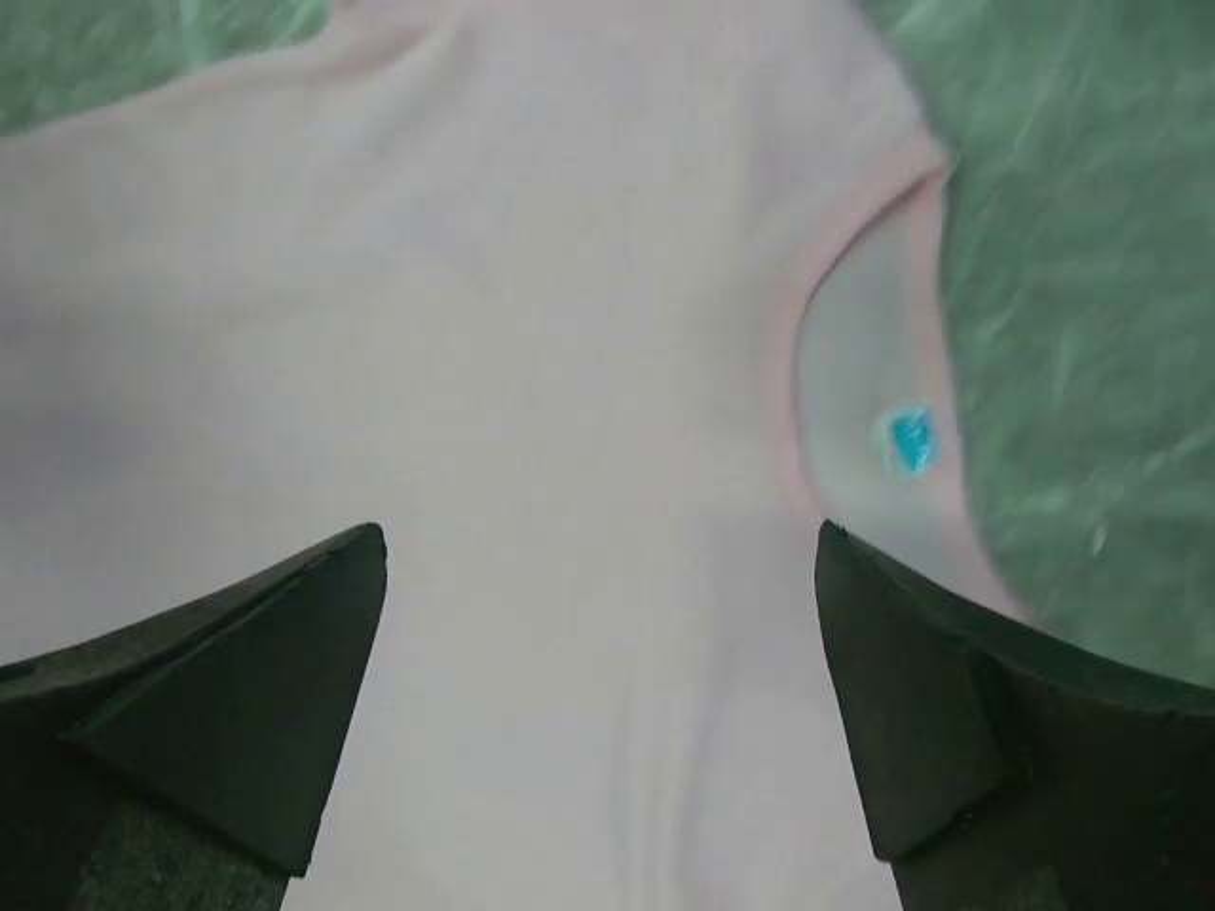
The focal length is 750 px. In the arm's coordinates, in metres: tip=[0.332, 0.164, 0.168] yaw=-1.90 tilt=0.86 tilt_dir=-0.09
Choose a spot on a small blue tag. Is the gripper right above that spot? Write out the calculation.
Small blue tag: at (914, 437)
Going straight down, the gripper lands at: (720, 480)
Offset right in the image ≈ 0.072 m
Offset up in the image ≈ 0.017 m
Image right, in the arm's axes = (cos(yaw), sin(yaw)) = (cos(-1.90), sin(-1.90)) = (-0.323, -0.946)
Image up, in the arm's axes = (-sin(yaw), cos(yaw)) = (0.946, -0.323)
Move = offset right · image right + offset up · image up = 0.072 · (-0.323, -0.946) + 0.017 · (0.946, -0.323) = (-0.007, -0.074) m
Target = tip + move = (0.332, 0.164) + (-0.007, -0.074) = (0.325, 0.090) m
Length of the move = √((-0.007)² + (-0.074)²) = 0.074 m
Lined up (within 0.02 m)? 0.074 ≥ 0.02, so no
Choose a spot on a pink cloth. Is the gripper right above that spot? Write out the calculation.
Pink cloth: at (445, 279)
Going straight down, the gripper lands at: (720, 480)
Offset right in the image ≈ -0.120 m
Offset up in the image ≈ 0.085 m
Image right, in the arm's axes = (cos(yaw), sin(yaw)) = (cos(-1.90), sin(-1.90)) = (-0.323, -0.946)
Image up, in the arm's axes = (-sin(yaw), cos(yaw)) = (0.946, -0.323)
Move = offset right · image right + offset up · image up = -0.120 · (-0.323, -0.946) + 0.085 · (0.946, -0.323) = (0.119, 0.086) m
Target = tip + move = (0.332, 0.164) + (0.119, 0.086) = (0.451, 0.250) m
Length of the move = √(0.119² + 0.086²) = 0.147 m
Lined up (within 0.02 m)? 0.147 ≥ 0.02, so no
